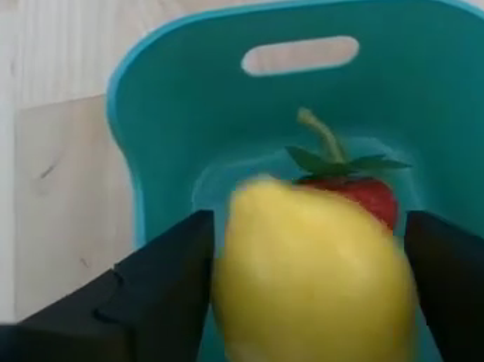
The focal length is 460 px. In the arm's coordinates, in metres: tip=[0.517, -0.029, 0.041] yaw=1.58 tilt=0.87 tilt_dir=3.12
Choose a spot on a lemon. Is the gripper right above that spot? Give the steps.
Lemon: pixel (314, 292)
Going straight down, the gripper lands at: (315, 235)
Offset right in the image ≈ -0.003 m
Offset up in the image ≈ -0.018 m
Image right, in the arm's axes = (cos(yaw), sin(yaw)) = (cos(1.58), sin(1.58)) = (-0.009, 1.000)
Image up, in the arm's axes = (-sin(yaw), cos(yaw)) = (-1.000, -0.009)
Move = offset right × image right + offset up × image up = -0.003 × (-0.009, 1.000) + (-0.018) × (-1.000, -0.009) = (0.018, -0.003) m
Target = tip + move = (0.517, -0.029) + (0.018, -0.003) = (0.535, -0.032) m
Distance to move = √(0.018² + (-0.003)²) = 0.018 m
Lined up (within 0.02 m)? 0.018 < 0.02, so yes
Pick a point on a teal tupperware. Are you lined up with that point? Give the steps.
Teal tupperware: pixel (439, 100)
Going straight down, the gripper lands at: (315, 235)
Offset right in the image ≈ 0.040 m
Offset up in the image ≈ 0.046 m
Image right, in the arm's axes = (cos(yaw), sin(yaw)) = (cos(1.58), sin(1.58)) = (-0.009, 1.000)
Image up, in the arm's axes = (-sin(yaw), cos(yaw)) = (-1.000, -0.009)
Move = offset right × image right + offset up × image up = 0.040 × (-0.009, 1.000) + 0.046 × (-1.000, -0.009) = (-0.046, 0.040) m
Target = tip + move = (0.517, -0.029) + (-0.046, 0.040) = (0.471, 0.011) m
Distance to move = √((-0.046)² + 0.040²) = 0.061 m
Lined up (within 0.02 m)? 0.061 ≥ 0.02, so no
